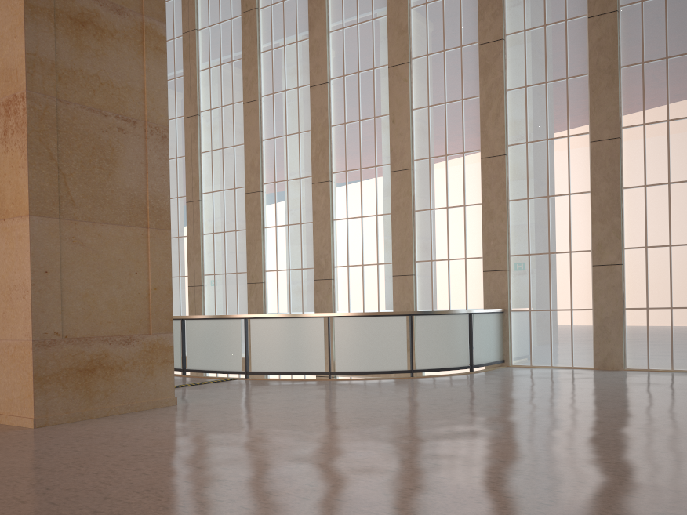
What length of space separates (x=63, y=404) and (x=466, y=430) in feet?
22.4

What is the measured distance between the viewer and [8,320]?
11.9m

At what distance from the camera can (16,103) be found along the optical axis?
1191 cm

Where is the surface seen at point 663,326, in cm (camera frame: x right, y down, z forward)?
(865, 187, 1860)

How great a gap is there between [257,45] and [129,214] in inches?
622

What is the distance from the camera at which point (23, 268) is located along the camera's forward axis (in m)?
11.7

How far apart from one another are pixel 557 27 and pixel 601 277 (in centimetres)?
743

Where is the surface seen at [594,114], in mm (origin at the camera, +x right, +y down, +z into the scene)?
(7060, -4023, 19872)

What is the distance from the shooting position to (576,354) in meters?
19.9

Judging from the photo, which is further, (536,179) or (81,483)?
(536,179)

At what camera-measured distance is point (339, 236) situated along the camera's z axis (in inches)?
978

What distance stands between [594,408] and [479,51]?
13.4 m

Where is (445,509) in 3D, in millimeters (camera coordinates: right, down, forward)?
(939, 2312, 6192)

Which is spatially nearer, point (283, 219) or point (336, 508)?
point (336, 508)

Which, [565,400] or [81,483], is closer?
[81,483]

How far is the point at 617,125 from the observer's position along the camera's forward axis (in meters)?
19.5

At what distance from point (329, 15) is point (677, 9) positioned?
38.3 ft

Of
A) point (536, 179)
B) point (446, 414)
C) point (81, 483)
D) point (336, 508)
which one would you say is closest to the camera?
point (336, 508)

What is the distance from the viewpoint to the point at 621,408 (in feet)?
39.8

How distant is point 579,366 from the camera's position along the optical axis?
19.8 meters

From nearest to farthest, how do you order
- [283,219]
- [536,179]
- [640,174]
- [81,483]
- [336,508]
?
[336,508] < [81,483] < [640,174] < [536,179] < [283,219]

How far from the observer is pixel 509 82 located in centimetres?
2153

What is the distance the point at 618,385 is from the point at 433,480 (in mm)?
9807
